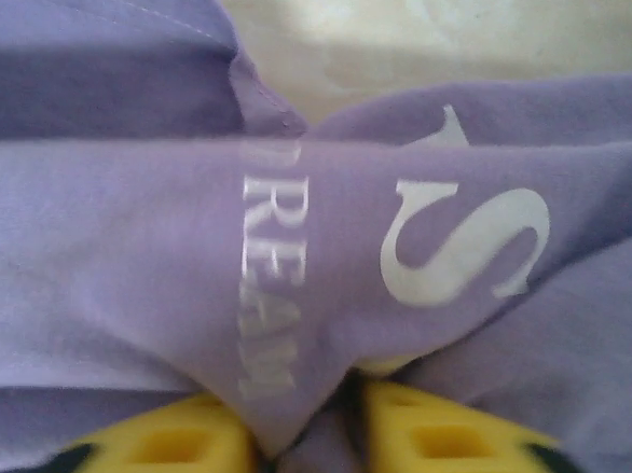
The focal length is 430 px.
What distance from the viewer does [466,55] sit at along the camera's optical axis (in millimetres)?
131

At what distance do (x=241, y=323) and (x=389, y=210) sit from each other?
0.03m

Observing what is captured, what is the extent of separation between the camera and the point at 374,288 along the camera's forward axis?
78 mm

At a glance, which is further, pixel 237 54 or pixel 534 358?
pixel 237 54

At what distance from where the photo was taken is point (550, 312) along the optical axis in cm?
8.8

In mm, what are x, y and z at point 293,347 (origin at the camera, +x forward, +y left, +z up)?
(75, 4, -20)

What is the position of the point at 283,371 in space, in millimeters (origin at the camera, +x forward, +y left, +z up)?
(75, 6, -24)

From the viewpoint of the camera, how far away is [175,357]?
0.238ft

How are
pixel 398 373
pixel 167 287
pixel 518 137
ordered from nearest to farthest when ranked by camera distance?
pixel 167 287 < pixel 398 373 < pixel 518 137

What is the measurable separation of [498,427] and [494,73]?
0.345 feet

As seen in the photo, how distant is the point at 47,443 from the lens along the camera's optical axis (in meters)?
0.09

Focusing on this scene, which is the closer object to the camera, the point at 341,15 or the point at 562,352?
the point at 562,352

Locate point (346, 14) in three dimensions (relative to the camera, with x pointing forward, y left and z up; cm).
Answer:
(13.2, -1.0, 6.9)

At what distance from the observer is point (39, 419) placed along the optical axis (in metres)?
0.09

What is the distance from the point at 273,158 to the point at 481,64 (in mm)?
91

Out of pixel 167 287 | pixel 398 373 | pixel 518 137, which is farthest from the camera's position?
pixel 518 137

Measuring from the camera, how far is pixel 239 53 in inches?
4.96

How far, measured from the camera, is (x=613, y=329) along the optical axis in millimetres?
88

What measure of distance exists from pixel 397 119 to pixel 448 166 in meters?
0.04

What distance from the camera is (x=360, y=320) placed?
7.8 cm

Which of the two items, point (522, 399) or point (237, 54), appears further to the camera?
point (237, 54)

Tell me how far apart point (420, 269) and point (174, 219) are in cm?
4.5
